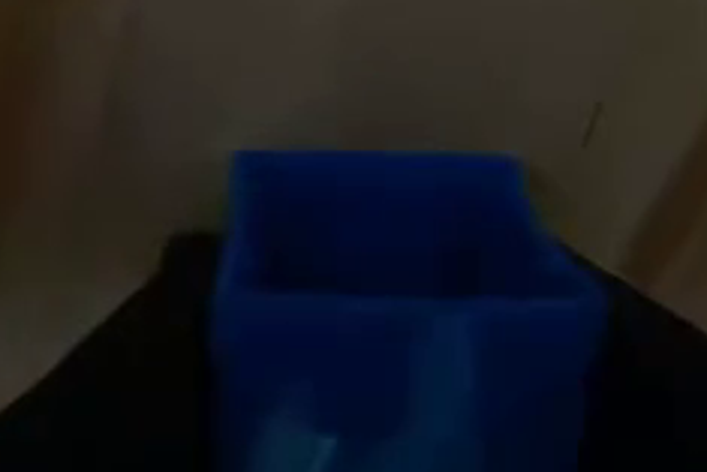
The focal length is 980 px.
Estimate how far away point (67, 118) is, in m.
0.102
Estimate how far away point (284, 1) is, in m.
0.099
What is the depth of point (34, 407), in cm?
6.8
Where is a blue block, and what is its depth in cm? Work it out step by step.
Position in the image: (404, 326)
Opposite edges: (218, 404), (585, 404)
Size in pixels = 585 - 218 = 367 px
Real size ≈ 3.0 cm
Depth = focal length * real size / size in pixels = 980 * 3.0 / 367 = 8.0 cm
